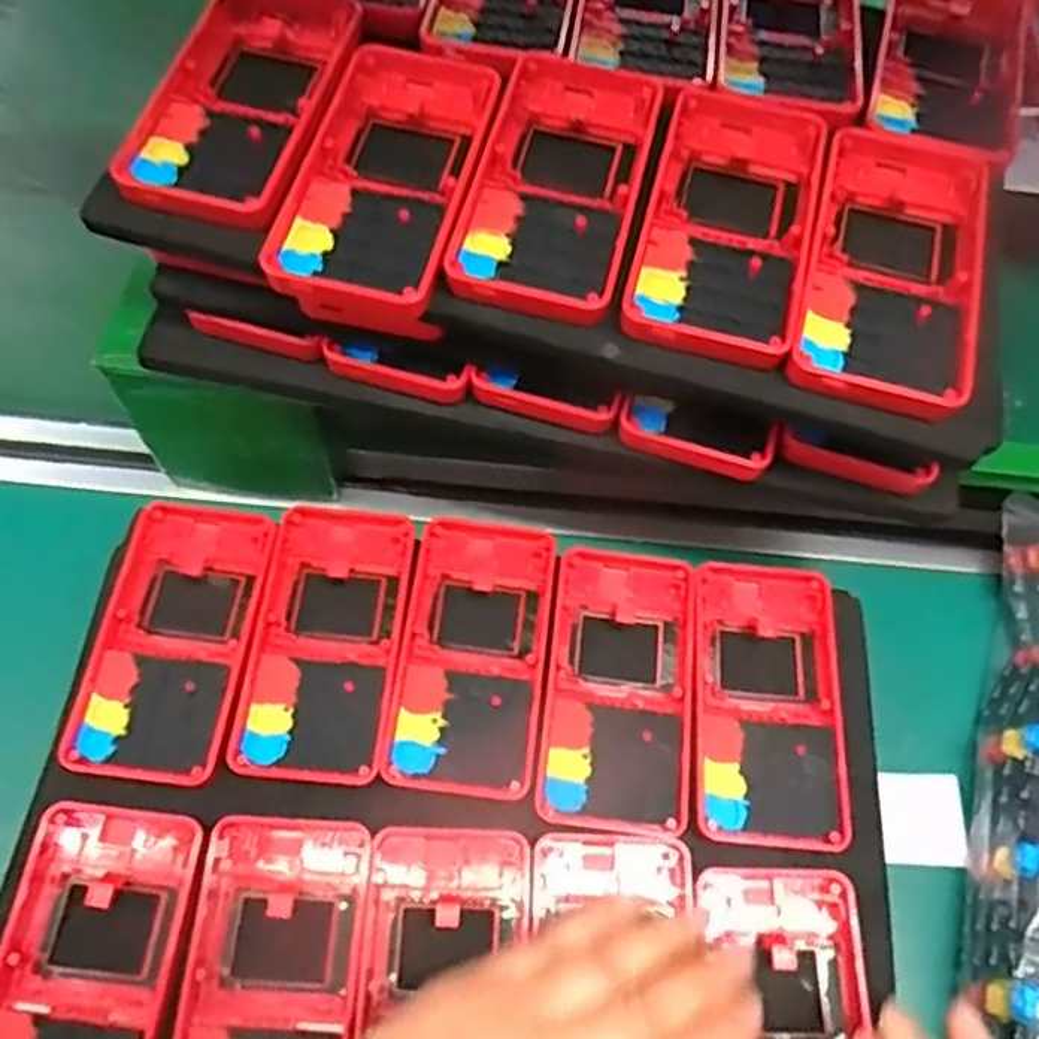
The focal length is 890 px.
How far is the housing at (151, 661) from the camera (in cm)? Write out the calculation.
Opposite edges: (209, 507), (131, 780)
Actual span ≈ 12.2 cm
Apparent span = √((209 - 131)² + (780 - 507)²) = 284 px
Depth = focal length · actual span / apparent span = 890 · 12.2 / 284 = 38.2 cm
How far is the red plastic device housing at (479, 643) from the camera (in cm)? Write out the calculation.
Opposite edges: (488, 523), (452, 794)
Actual span ≈ 12.0 cm
Apparent span = √((488 - 452)² + (794 - 523)²) = 273 px
Depth = focal length · actual span / apparent span = 890 · 12.0 / 273 = 39.1 cm
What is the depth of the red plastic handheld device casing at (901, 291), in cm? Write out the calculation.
Opposite edges: (925, 147), (873, 407)
Actual span ≈ 10.1 cm
Apparent span = √((925 - 873)² + (407 - 147)²) = 265 px
Depth = focal length · actual span / apparent span = 890 · 10.1 / 265 = 33.9 cm
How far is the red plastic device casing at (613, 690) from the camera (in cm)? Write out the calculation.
Opposite edges: (634, 555), (609, 829)
Actual span ≈ 12.0 cm
Apparent span = √((634 - 609)² + (829 - 555)²) = 275 px
Depth = focal length · actual span / apparent span = 890 · 12.0 / 275 = 38.8 cm
